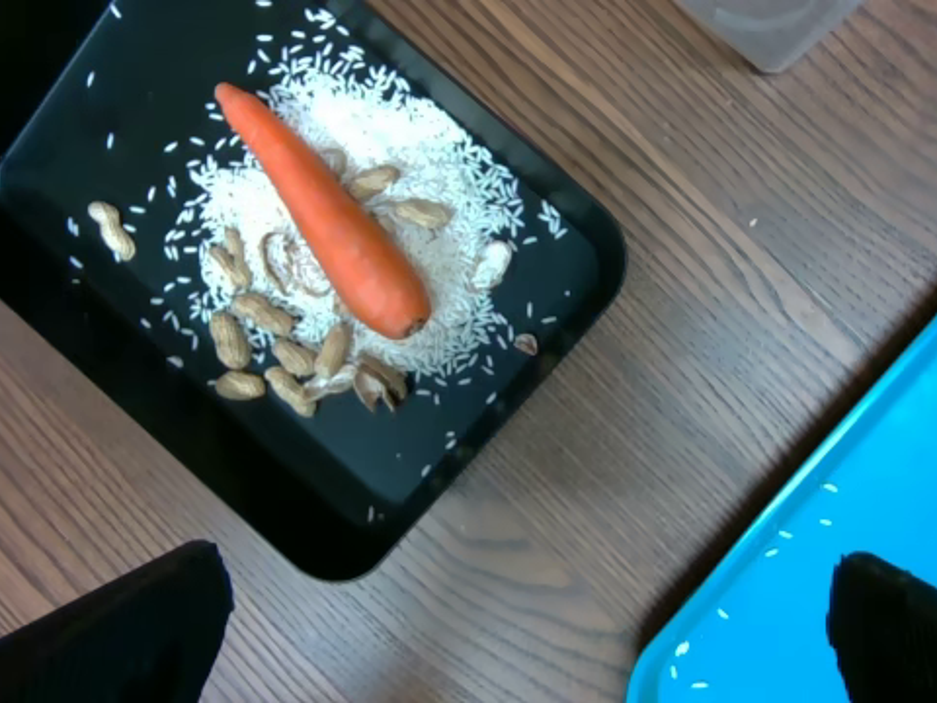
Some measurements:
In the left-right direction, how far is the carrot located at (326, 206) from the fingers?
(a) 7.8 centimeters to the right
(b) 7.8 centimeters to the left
b
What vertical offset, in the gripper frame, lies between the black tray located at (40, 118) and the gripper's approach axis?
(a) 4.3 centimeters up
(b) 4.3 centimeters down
a
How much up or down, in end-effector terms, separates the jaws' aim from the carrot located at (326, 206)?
1.6 centimeters up
